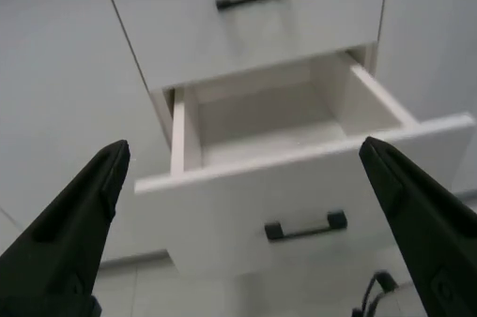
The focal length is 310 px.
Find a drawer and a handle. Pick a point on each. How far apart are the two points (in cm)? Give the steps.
Drawer: at (273, 125), depth ≈ 64.4 cm
Handle: at (335, 217), depth ≈ 36.1 cm
Gap in the image plane ≈ 15.0 cm
Depth gap = 64.4 - 36.1 = 28.3 cm
Total distance = sqrt(gap in the image plane^2 + depth gap^2) = sqrt(15.0^2 + 28.3^2) = 32.0 cm
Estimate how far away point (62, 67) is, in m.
0.454
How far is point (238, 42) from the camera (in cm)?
45.7
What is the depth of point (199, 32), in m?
0.442
